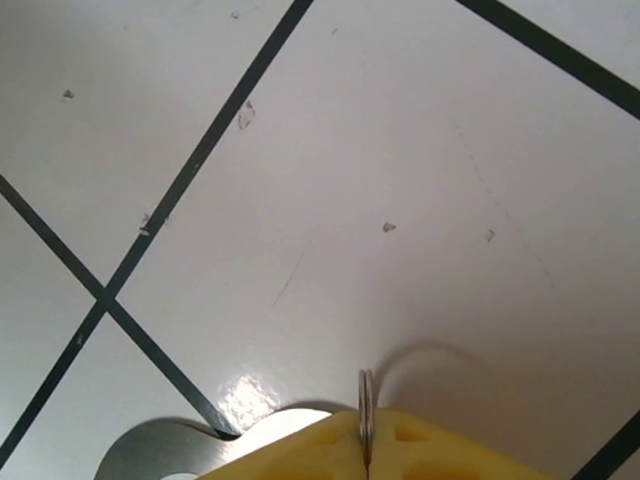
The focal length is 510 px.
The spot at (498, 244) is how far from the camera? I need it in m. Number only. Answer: 0.090
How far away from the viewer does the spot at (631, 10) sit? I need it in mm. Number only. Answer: 83
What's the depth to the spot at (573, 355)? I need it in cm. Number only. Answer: 8.5
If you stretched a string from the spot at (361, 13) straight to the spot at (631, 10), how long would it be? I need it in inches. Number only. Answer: 1.9
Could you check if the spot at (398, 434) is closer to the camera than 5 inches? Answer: Yes.
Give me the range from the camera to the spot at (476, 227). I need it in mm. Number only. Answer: 92
